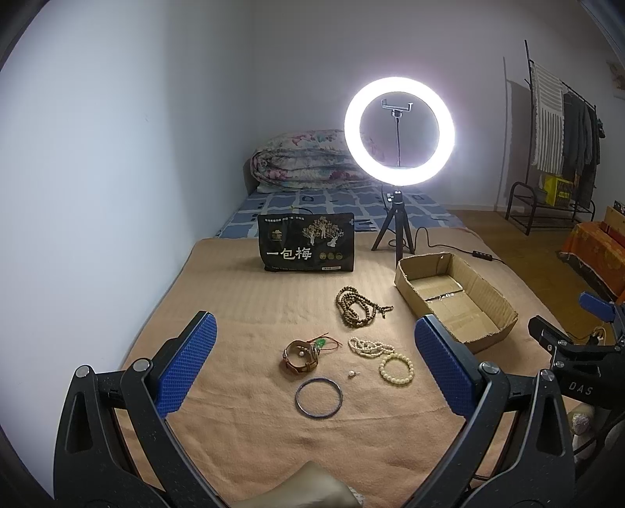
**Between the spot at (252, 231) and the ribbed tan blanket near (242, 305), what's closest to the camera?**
The ribbed tan blanket near (242, 305).

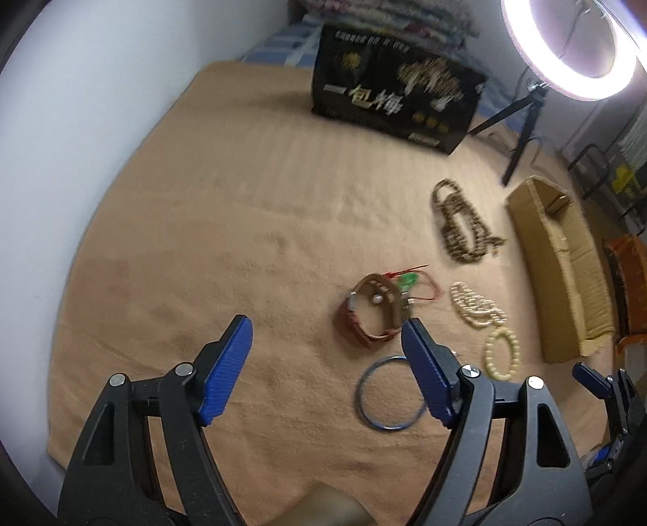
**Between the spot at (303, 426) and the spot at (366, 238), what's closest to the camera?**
The spot at (303, 426).

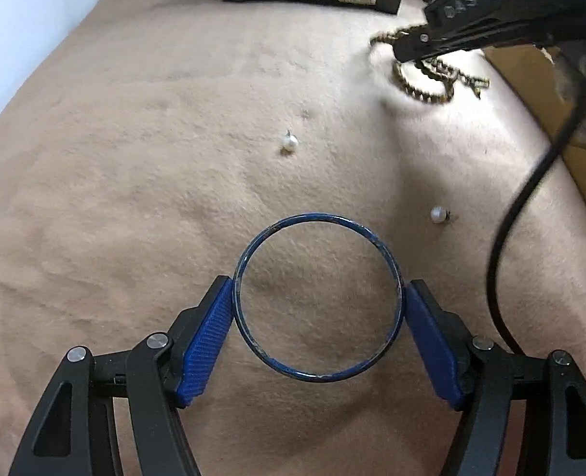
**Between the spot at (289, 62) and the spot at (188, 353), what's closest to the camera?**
The spot at (188, 353).

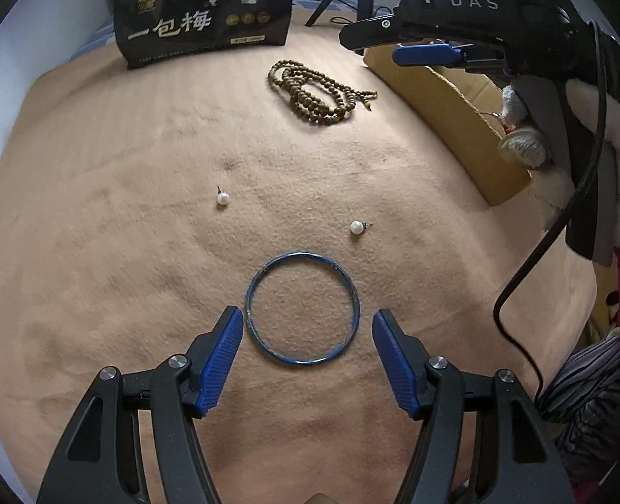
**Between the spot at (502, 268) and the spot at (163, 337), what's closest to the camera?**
The spot at (163, 337).

